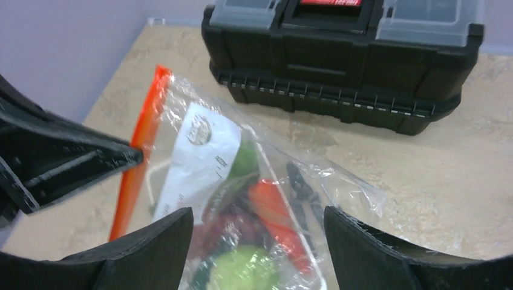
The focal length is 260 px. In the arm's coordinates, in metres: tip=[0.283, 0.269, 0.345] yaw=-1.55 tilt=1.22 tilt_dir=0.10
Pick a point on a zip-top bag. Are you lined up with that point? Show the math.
Zip-top bag: at (205, 148)
Where the gripper would land if lowered straight down: (295, 255)
Error right in the image ≈ -0.055 m
Error up in the image ≈ 0.069 m
Image right, in the arm's axes = (cos(yaw), sin(yaw)) = (cos(-1.55), sin(-1.55)) = (0.021, -1.000)
Image up, in the arm's axes = (-sin(yaw), cos(yaw)) = (1.000, 0.021)
Move = error right · image right + error up · image up = -0.055 · (0.021, -1.000) + 0.069 · (1.000, 0.021) = (0.068, 0.056) m
New position = tip + move = (0.283, 0.269) + (0.068, 0.056) = (0.351, 0.325) m
Length of the move = √(0.068² + 0.056²) = 0.088 m
Lined up (within 0.02 m)? 0.088 ≥ 0.02, so no
